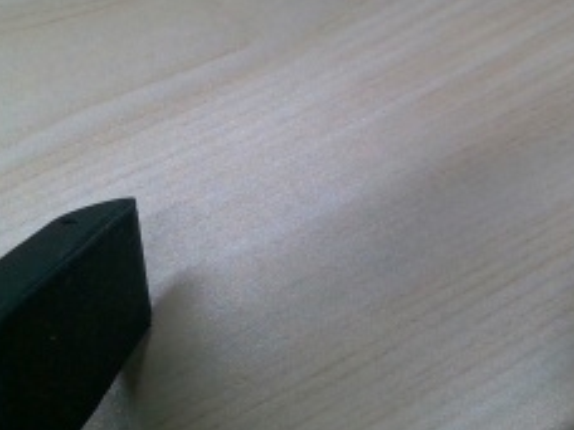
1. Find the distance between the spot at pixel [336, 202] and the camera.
Somewhere near 11.7 centimeters.
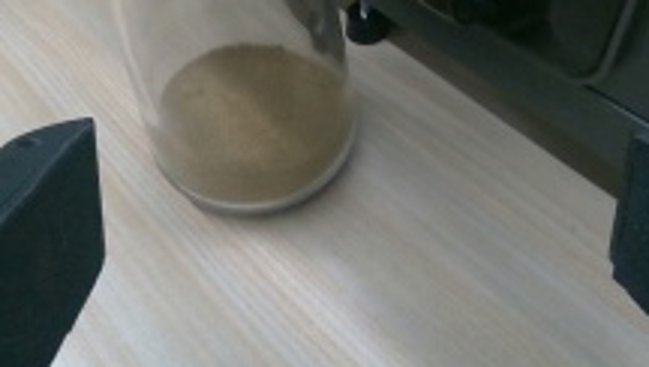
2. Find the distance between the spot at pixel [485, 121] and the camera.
Somewhere near 20.0 centimeters.
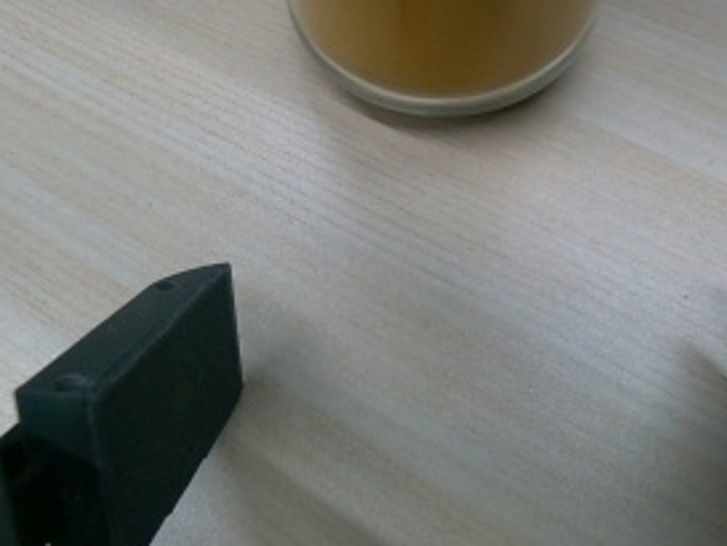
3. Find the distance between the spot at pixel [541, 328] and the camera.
Somewhere near 11.0 centimeters.
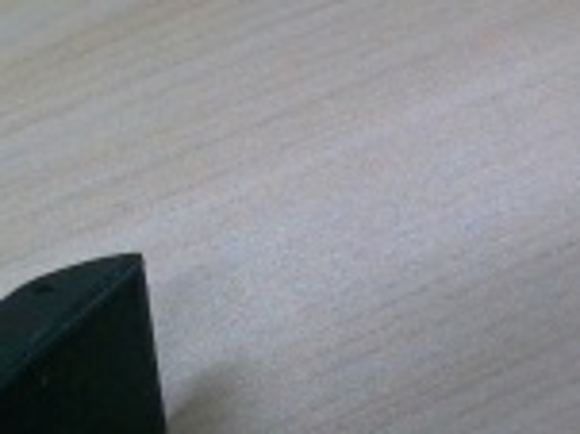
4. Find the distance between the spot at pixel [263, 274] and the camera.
Somewhere near 11.9 centimeters.
